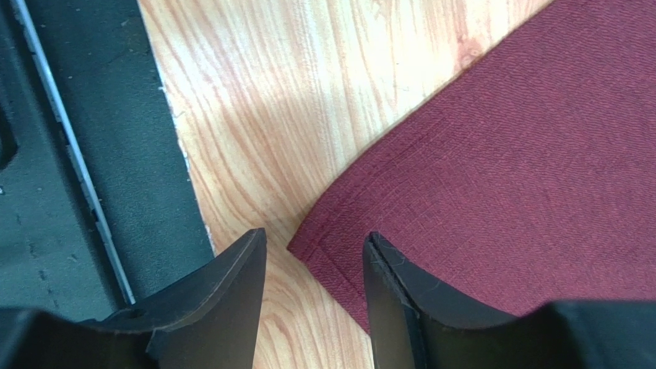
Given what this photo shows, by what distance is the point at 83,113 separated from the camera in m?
0.132

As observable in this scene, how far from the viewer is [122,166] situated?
0.139 meters

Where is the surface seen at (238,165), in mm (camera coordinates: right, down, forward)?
(-33, -7, 147)

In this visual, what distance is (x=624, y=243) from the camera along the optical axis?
20.0 cm

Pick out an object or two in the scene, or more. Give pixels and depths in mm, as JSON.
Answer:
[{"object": "black base rail", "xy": [62, 158], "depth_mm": 131}]

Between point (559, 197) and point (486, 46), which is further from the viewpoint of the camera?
point (559, 197)

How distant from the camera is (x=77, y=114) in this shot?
0.131 metres

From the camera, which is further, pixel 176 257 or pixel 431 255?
pixel 431 255

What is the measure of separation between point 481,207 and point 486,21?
76mm

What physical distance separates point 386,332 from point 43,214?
12.1 cm

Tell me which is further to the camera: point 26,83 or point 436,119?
point 436,119

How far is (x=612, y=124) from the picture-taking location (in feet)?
0.603

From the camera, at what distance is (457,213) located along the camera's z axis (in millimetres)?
174

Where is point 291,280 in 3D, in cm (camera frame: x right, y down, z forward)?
(-1.5, 3.9, 16.1)

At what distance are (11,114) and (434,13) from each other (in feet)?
0.496

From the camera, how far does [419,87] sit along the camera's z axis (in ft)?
0.519

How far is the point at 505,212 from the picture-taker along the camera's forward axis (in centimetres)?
18.0

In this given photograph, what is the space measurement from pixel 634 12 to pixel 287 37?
0.491 ft
